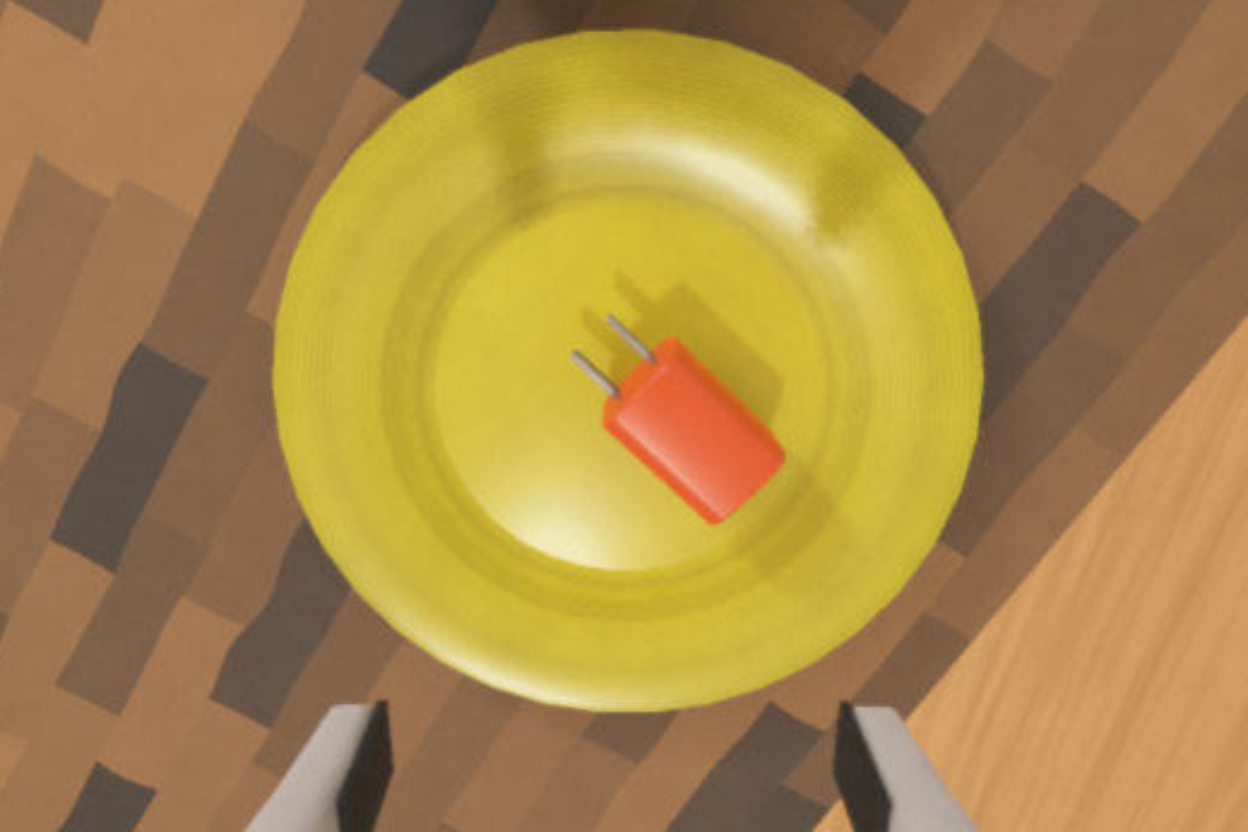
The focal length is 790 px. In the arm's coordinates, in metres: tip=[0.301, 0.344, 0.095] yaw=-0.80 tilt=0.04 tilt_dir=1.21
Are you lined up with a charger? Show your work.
Charger: pixel (688, 429)
Where the gripper would land: (619, 458)
Error right in the picture: about 0.017 m
Error up in the picture: about 0.017 m
Picture right, in the arm's axes = (cos(yaw), sin(yaw)) = (cos(-0.80), sin(-0.80)) = (0.697, -0.717)
Picture up, in the arm's axes = (-sin(yaw), cos(yaw)) = (0.717, 0.697)
Move = error right * picture right + error up * picture up = 0.017 * (0.697, -0.717) + 0.017 * (0.717, 0.697) = (0.024, 0.000) m
Goal = tip + move = (0.301, 0.344) + (0.024, 0.000) = (0.325, 0.344) m
Distance to move = sqrt(0.024^2 + 0.000^2) = 0.024 m
Lined up (within 0.02 m)? 0.024 >= 0.02, so no
